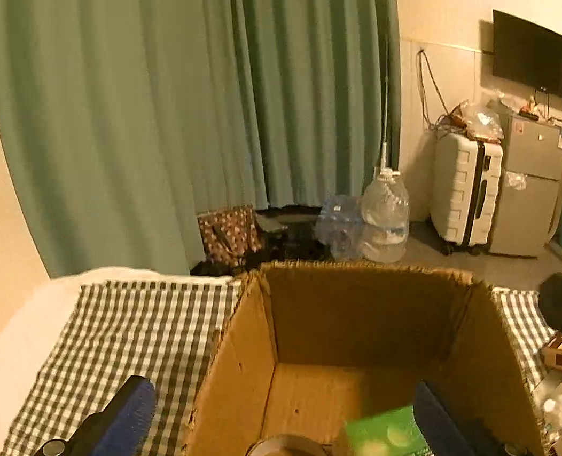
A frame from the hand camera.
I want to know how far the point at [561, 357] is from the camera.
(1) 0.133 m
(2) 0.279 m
(2)
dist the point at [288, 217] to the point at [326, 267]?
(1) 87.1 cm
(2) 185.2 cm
(2)
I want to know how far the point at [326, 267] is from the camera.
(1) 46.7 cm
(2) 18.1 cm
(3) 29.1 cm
(3)
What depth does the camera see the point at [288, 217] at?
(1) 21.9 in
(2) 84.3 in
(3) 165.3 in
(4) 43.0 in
(2)
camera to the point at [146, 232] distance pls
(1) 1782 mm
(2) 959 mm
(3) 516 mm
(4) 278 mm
(2)
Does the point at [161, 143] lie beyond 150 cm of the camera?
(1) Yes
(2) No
(2)
